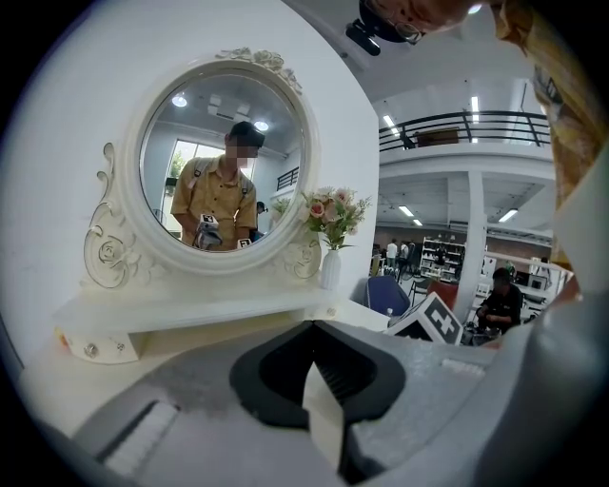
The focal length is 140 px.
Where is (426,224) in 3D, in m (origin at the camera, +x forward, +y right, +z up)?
(4.069, 4.073, 0.749)

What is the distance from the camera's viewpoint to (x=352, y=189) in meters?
0.63

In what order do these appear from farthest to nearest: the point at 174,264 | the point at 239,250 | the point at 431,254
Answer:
the point at 431,254, the point at 239,250, the point at 174,264

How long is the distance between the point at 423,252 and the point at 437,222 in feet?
3.80

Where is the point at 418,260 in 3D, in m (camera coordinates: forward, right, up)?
(4.142, 3.725, -0.486)

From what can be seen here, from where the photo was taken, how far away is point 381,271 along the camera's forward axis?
4.42 metres

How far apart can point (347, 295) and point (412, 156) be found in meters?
2.72

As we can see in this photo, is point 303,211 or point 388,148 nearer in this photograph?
point 303,211

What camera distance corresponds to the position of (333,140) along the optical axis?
0.50m

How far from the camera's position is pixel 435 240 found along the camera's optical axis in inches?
150.82

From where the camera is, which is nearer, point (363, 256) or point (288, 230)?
point (288, 230)

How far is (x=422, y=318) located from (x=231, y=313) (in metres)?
0.30

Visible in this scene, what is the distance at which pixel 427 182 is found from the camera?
219.3 cm

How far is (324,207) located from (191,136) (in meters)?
0.39

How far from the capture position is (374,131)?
780 millimetres

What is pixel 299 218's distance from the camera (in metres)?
0.40

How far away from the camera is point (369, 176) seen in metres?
0.75

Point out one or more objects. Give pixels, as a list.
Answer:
- round mirror [223,162]
